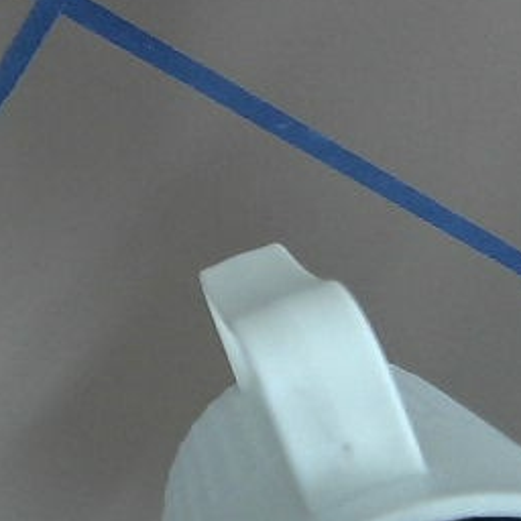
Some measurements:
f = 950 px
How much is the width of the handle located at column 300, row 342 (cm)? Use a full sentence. Measured across, the handle located at column 300, row 342 comes to 2.2 cm.
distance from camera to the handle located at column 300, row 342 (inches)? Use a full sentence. The range from the camera to the handle located at column 300, row 342 is 5.9 in.
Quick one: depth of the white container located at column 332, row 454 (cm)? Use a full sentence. Seen from the camera, the white container located at column 332, row 454 lies at a depth of 14.1 cm.
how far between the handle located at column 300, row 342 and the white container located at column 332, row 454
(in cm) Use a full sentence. The segment joining the handle located at column 300, row 342 and the white container located at column 332, row 454 has a length of 1.8 cm.
